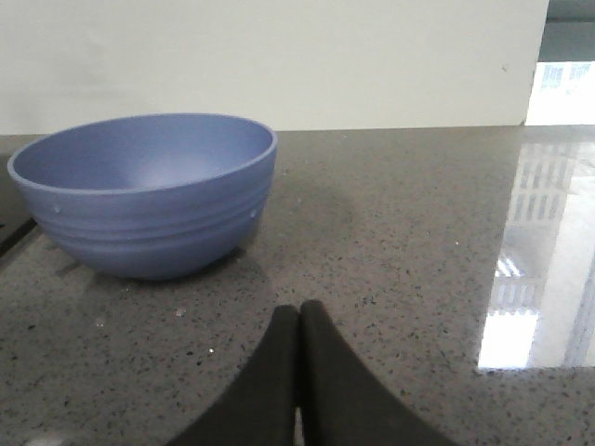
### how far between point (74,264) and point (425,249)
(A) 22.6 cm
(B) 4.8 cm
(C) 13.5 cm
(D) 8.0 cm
(A)

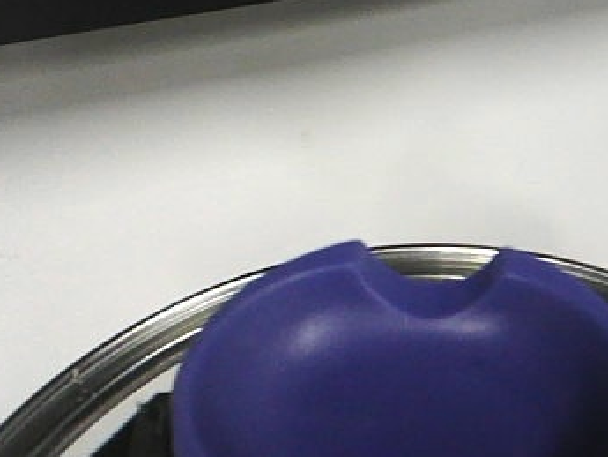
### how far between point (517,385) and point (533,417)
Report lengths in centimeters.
0.5 cm.

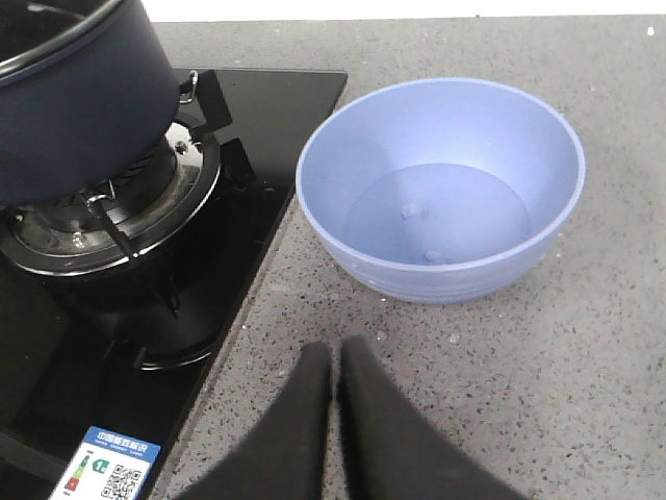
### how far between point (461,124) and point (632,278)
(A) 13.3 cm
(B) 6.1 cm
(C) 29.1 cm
(A)

